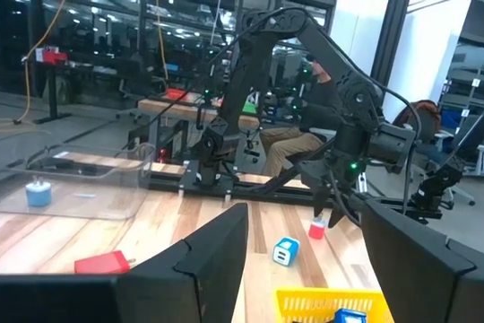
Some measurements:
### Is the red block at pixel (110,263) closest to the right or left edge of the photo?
left

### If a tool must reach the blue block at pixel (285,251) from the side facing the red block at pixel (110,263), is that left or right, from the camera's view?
left

